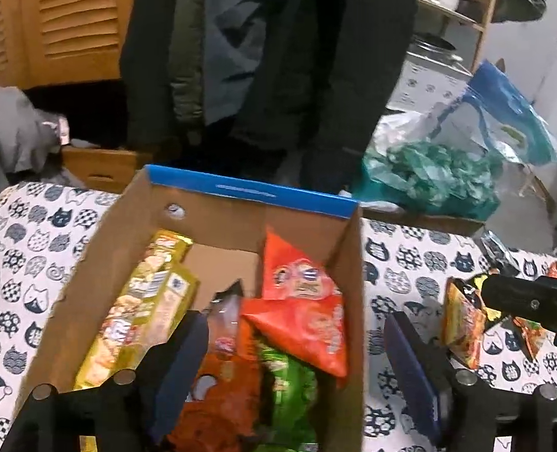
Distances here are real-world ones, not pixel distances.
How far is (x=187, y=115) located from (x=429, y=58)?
63.3cm

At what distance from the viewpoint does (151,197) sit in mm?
322

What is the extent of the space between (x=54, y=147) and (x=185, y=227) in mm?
664

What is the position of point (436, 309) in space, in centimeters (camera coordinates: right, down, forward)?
(20.2, 10.8, 35.2)

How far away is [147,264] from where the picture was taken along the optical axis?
30.5 centimetres

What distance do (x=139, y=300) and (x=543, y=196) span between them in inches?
78.34

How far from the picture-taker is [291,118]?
0.605 m

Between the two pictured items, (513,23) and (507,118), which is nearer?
(507,118)

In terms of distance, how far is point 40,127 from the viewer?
0.569 meters

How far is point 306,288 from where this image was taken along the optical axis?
27.5cm

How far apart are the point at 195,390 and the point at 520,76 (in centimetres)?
201.5

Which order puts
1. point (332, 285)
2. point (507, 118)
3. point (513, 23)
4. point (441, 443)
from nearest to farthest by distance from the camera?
point (441, 443) < point (332, 285) < point (507, 118) < point (513, 23)

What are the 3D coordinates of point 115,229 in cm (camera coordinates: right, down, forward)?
(-15.2, 0.2, 26.1)

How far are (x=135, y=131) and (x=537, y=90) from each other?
2041 mm

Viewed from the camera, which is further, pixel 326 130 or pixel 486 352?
pixel 326 130

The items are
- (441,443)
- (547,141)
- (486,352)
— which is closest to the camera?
(441,443)

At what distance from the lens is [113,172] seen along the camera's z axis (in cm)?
77.5

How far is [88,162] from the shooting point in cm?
75.9

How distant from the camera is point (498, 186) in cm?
51.0

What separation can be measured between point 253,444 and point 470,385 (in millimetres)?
168

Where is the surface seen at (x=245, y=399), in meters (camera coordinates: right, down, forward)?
(-0.024, 0.120, 0.190)

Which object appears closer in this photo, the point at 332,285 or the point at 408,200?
the point at 332,285

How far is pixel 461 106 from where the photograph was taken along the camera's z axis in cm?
48.0
